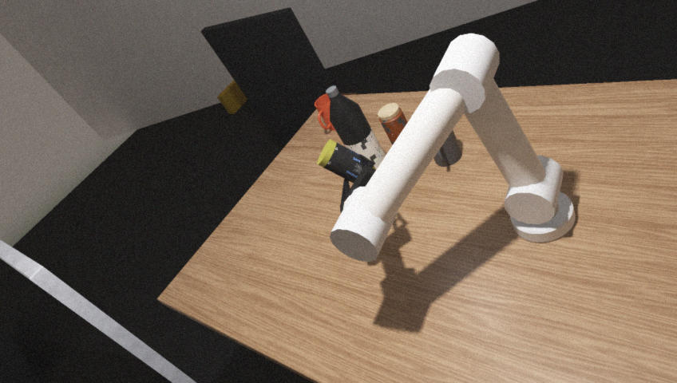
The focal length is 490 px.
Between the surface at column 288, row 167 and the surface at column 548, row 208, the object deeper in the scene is the surface at column 288, row 167.
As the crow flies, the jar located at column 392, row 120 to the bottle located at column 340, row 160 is 33 cm.
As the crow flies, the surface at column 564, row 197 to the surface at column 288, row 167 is 95 cm.
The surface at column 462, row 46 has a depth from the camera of 85 cm.
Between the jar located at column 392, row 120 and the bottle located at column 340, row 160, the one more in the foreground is the bottle.
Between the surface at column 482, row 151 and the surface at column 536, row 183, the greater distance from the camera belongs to the surface at column 482, row 151.
